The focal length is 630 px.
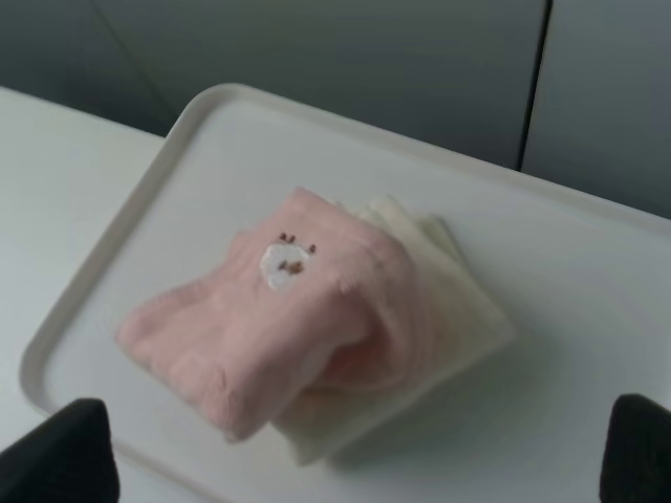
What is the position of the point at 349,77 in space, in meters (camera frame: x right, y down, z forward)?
(0.014, -0.149, 0.528)

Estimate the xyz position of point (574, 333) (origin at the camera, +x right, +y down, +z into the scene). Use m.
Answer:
(0.139, 0.045, 0.369)

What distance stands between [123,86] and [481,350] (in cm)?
52.7

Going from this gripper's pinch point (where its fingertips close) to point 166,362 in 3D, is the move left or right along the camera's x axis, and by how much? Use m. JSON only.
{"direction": "left", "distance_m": 0.088}

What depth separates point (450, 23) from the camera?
432mm

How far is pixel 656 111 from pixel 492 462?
0.831 ft

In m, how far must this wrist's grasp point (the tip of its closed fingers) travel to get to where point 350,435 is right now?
0.228

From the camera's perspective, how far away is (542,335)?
37.1 centimetres

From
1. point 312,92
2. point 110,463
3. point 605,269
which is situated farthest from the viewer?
point 312,92

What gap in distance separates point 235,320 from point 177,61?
381 mm

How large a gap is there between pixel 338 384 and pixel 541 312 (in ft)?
0.440

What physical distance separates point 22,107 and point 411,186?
0.325 m

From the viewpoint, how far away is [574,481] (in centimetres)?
34.1

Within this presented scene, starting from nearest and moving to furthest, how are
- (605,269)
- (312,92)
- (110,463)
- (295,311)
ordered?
(110,463)
(295,311)
(605,269)
(312,92)

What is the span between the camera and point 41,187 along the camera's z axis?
480 mm

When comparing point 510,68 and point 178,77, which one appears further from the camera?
point 178,77

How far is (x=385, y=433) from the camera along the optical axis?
1.202 ft

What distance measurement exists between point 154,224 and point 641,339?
1.051 feet

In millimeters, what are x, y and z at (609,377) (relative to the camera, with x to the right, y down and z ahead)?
(154, 68, 357)

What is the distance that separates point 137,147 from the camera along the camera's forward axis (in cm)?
47.9

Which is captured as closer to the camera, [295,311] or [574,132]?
[295,311]

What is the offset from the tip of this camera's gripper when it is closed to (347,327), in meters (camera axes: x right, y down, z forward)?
(0.002, 0.003, 0.181)

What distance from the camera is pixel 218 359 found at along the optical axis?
29.9 cm

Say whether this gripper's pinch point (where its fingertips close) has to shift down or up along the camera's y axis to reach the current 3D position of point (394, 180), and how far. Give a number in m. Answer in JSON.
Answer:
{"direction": "up", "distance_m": 0.082}

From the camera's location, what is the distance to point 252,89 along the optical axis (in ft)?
1.527

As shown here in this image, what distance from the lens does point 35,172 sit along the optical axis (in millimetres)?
487

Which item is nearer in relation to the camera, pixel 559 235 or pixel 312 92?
pixel 559 235
